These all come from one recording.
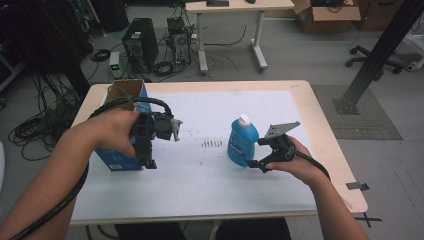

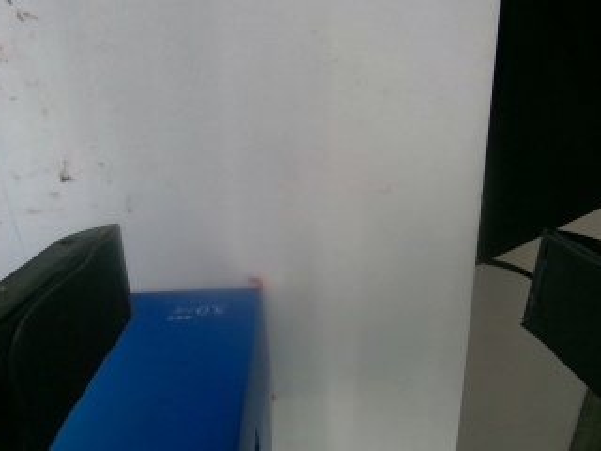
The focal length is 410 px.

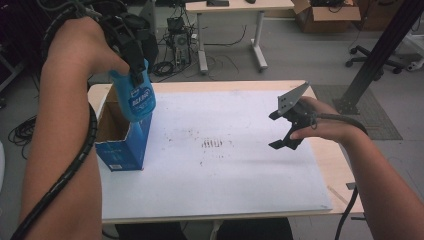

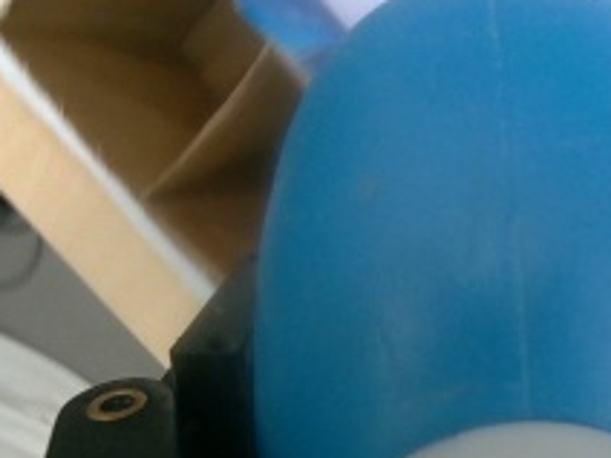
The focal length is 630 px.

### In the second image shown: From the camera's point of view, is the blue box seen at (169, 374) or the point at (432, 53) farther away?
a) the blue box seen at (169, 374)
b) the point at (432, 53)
b) the point at (432, 53)

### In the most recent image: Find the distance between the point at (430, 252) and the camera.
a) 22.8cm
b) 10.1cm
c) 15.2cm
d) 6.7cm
d) 6.7cm

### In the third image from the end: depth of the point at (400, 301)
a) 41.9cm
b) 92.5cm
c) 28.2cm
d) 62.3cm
c) 28.2cm

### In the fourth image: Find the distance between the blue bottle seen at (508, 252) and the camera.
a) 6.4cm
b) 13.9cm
a) 6.4cm

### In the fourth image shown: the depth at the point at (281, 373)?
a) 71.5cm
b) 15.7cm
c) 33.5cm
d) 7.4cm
d) 7.4cm

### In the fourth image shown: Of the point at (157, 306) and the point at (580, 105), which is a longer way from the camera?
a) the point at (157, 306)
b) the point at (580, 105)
a) the point at (157, 306)

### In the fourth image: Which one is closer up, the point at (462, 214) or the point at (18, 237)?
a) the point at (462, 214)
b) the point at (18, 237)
a) the point at (462, 214)

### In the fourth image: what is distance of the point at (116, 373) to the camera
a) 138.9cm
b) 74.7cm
a) 138.9cm

